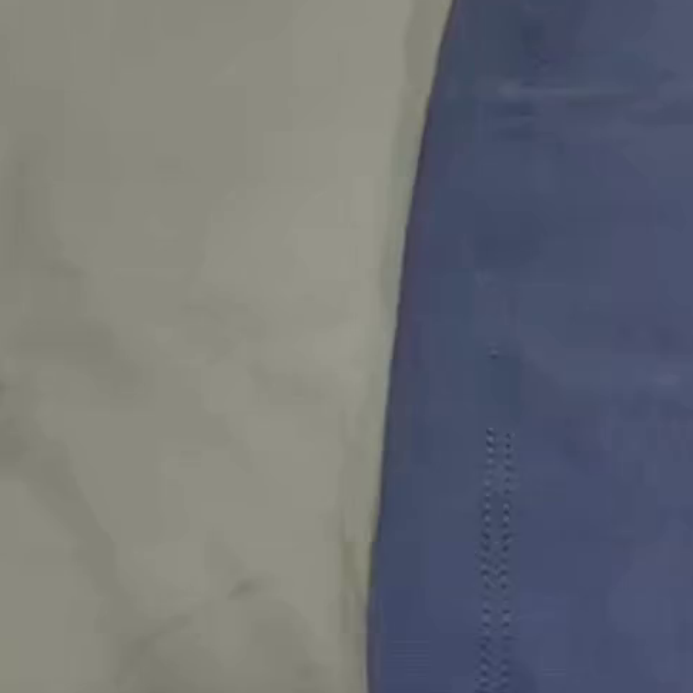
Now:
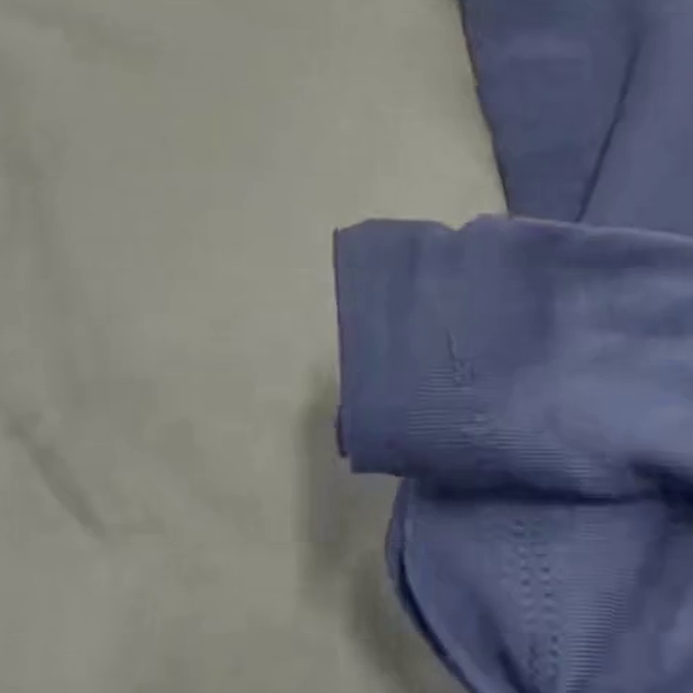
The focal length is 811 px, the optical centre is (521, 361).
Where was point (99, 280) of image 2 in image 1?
out of view
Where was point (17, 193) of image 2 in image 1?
out of view
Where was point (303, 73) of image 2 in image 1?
out of view
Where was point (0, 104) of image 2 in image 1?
out of view
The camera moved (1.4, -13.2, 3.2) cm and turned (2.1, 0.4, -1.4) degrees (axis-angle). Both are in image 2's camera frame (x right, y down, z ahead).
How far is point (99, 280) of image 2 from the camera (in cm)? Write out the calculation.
Match in image 1: out of view, so can't triangulate
Depth by eye ≈ 19.6 cm
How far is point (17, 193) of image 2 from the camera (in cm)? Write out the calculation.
Match in image 1: out of view, so can't triangulate
Depth by eye ≈ 21.2 cm
